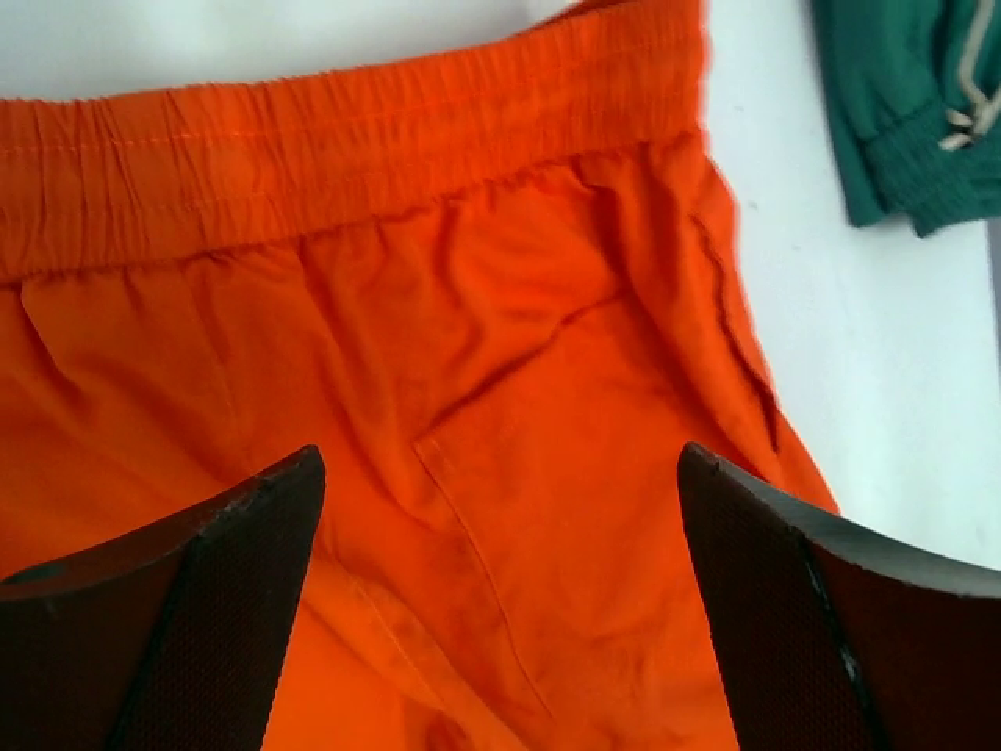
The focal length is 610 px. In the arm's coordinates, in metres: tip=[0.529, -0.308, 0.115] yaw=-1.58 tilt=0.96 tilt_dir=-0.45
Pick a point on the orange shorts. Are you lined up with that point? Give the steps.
Orange shorts: at (446, 269)
Going straight down, the gripper lands at: (369, 418)
Error right in the picture: about 0.033 m
Error up in the picture: about 0.058 m
Picture right, in the arm's axes = (cos(yaw), sin(yaw)) = (cos(-1.58), sin(-1.58)) = (-0.009, -1.000)
Picture up, in the arm's axes = (-sin(yaw), cos(yaw)) = (1.000, -0.009)
Move = error right * picture right + error up * picture up = 0.033 * (-0.009, -1.000) + 0.058 * (1.000, -0.009) = (0.058, -0.034) m
Target = tip + move = (0.529, -0.308) + (0.058, -0.034) = (0.587, -0.342) m
Distance to move = sqrt(0.058^2 + (-0.034)^2) = 0.067 m
Lined up (within 0.02 m)? 0.067 >= 0.02, so no
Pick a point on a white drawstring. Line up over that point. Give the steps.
White drawstring: at (975, 124)
Going straight down, the gripper lands at: (369, 418)
Error right in the picture: about 0.399 m
Error up in the picture: about 0.172 m
Picture right, in the arm's axes = (cos(yaw), sin(yaw)) = (cos(-1.58), sin(-1.58)) = (-0.009, -1.000)
Picture up, in the arm's axes = (-sin(yaw), cos(yaw)) = (1.000, -0.009)
Move = error right * picture right + error up * picture up = 0.399 * (-0.009, -1.000) + 0.172 * (1.000, -0.009) = (0.168, -0.401) m
Target = tip + move = (0.529, -0.308) + (0.168, -0.401) = (0.697, -0.709) m
Distance to move = sqrt(0.168^2 + (-0.401)^2) = 0.435 m
Lined up before the move (within 0.02 m)? 0.435 >= 0.02, so no
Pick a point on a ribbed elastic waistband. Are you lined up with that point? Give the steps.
Ribbed elastic waistband: at (175, 172)
Going straight down, the gripper lands at: (369, 418)
Error right in the picture: about -0.064 m
Error up in the picture: about 0.083 m
Picture right, in the arm's axes = (cos(yaw), sin(yaw)) = (cos(-1.58), sin(-1.58)) = (-0.009, -1.000)
Picture up, in the arm's axes = (-sin(yaw), cos(yaw)) = (1.000, -0.009)
Move = error right * picture right + error up * picture up = -0.064 * (-0.009, -1.000) + 0.083 * (1.000, -0.009) = (0.084, 0.063) m
Target = tip + move = (0.529, -0.308) + (0.084, 0.063) = (0.613, -0.245) m
Distance to move = sqrt(0.084^2 + 0.063^2) = 0.105 m
Lined up (within 0.02 m)? 0.105 >= 0.02, so no
